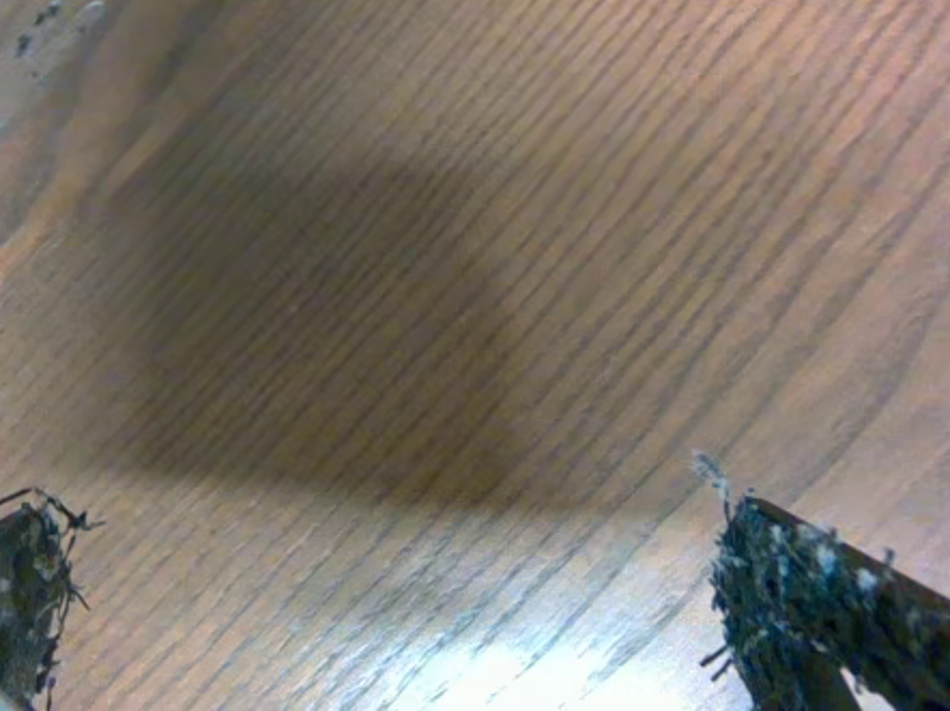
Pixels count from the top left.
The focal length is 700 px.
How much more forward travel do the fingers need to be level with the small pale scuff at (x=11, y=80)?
128 mm

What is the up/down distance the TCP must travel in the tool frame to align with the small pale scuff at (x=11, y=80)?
52 mm up

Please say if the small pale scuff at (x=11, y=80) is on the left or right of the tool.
Left

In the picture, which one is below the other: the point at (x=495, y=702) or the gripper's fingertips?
The point at (x=495, y=702)

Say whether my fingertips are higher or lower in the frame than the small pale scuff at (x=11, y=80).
Lower

